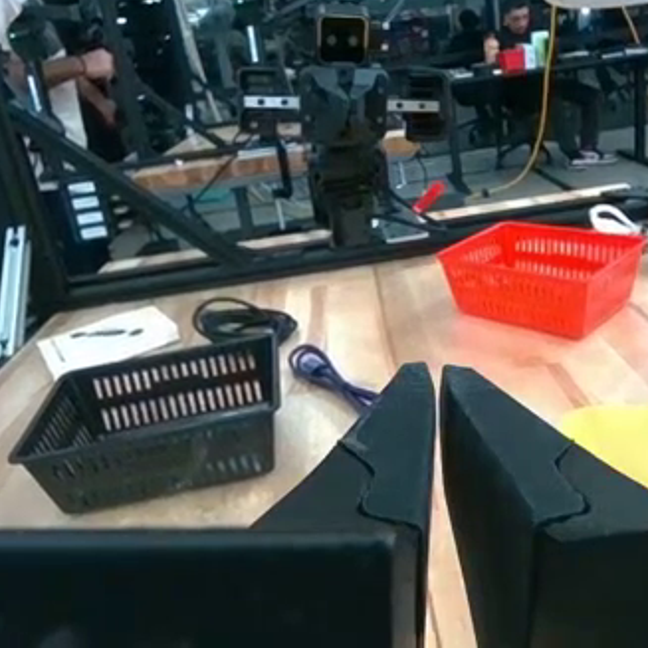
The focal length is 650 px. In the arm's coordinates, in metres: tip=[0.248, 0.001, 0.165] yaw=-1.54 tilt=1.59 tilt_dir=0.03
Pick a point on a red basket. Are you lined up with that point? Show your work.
Red basket: pixel (540, 278)
Going straight down, the gripper lands: below the picture
Offset right in the picture ≈ 0.090 m
Offset up in the picture ≈ 0.395 m
Picture right, in the arm's axes = (cos(yaw), sin(yaw)) = (cos(-1.54), sin(-1.54)) = (0.031, -1.000)
Picture up, in the arm's axes = (-sin(yaw), cos(yaw)) = (1.000, 0.031)
Move = offset right × picture right + offset up × picture up = 0.090 × (0.031, -1.000) + 0.395 × (1.000, 0.031) = (0.398, -0.078) m
Target = tip + move = (0.248, 0.001) + (0.398, -0.078) = (0.646, -0.077) m
Distance to move = √(0.398² + (-0.078)²) = 0.406 m
Lined up (within 0.02 m)? 0.406 ≥ 0.02, so no
